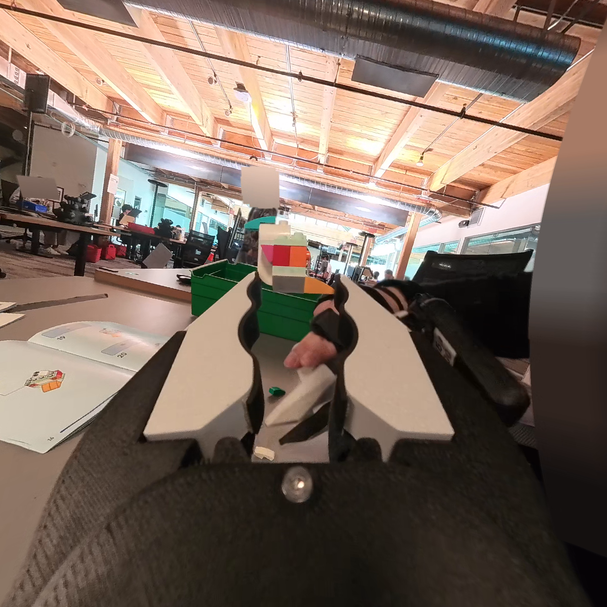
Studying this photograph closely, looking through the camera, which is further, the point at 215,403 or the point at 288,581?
the point at 215,403

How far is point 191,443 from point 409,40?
2.891 metres

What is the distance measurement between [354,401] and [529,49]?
3137mm

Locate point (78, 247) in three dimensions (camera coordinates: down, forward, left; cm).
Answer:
(-63.6, 301.1, 257.4)

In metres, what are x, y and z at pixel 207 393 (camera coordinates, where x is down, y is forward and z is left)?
(0.024, 0.071, 0.026)

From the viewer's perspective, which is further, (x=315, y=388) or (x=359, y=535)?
(x=315, y=388)

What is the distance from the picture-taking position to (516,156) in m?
4.563

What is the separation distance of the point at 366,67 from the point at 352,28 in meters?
0.370

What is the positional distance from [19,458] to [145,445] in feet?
0.648

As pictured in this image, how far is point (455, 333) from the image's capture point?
220 millimetres

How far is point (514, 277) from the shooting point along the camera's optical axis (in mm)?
355

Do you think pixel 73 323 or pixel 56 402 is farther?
pixel 73 323

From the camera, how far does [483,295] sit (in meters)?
0.368

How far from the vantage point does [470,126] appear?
4.080 meters

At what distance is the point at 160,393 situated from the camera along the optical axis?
71mm

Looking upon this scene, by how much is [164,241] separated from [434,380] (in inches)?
201.70

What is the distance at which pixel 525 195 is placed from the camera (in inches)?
192.29

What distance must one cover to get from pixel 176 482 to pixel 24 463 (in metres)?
0.207

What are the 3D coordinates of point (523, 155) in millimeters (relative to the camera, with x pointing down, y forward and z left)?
(-2470, 4489, -3668)

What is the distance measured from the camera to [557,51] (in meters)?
1.968

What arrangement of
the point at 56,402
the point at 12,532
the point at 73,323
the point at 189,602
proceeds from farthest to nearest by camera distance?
1. the point at 73,323
2. the point at 56,402
3. the point at 12,532
4. the point at 189,602

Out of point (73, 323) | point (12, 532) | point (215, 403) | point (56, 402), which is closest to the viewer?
point (215, 403)

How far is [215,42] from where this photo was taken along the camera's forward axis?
3.538 m
